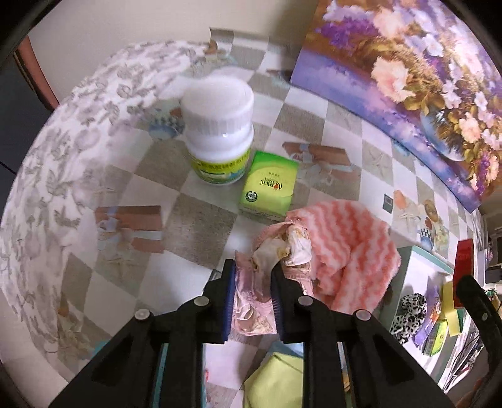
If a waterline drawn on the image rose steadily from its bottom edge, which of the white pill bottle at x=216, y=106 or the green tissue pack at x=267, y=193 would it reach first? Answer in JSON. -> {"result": "the green tissue pack"}
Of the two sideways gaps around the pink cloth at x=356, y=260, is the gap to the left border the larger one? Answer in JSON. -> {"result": "yes"}
